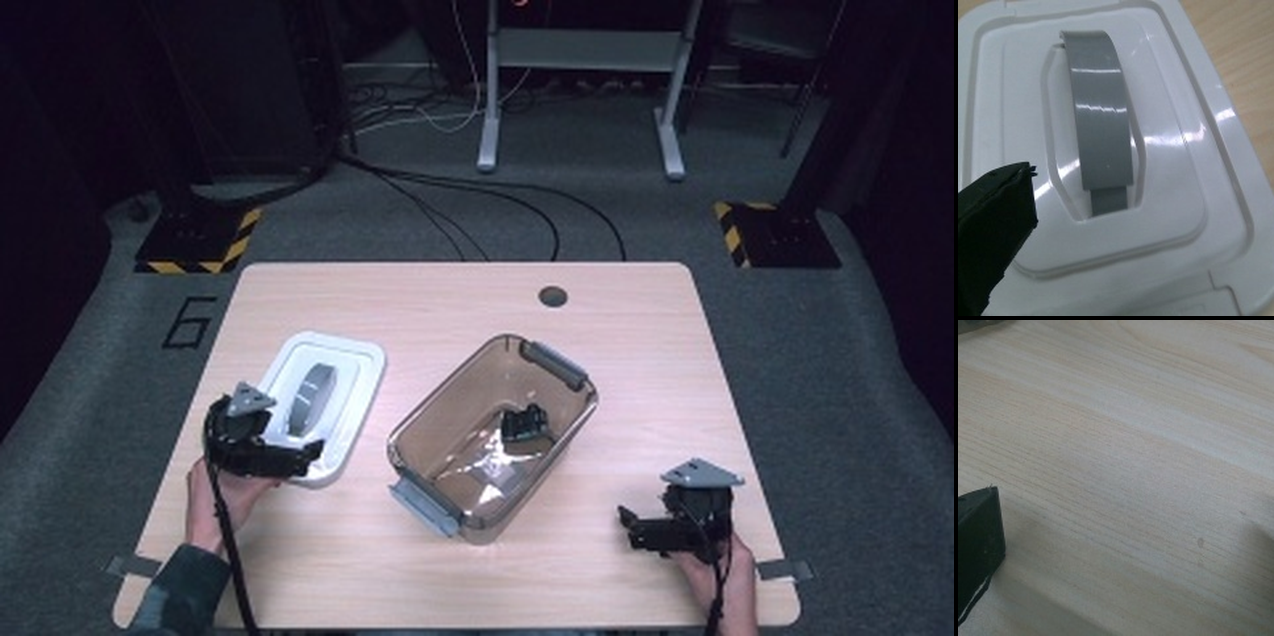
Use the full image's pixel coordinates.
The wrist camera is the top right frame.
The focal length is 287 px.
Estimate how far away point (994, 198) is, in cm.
6.6
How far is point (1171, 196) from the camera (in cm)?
14.6
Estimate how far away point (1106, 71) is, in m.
0.135
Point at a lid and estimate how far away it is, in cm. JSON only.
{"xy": [1186, 104], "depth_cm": 17.7}
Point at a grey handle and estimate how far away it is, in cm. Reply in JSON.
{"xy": [1099, 124], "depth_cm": 13.1}
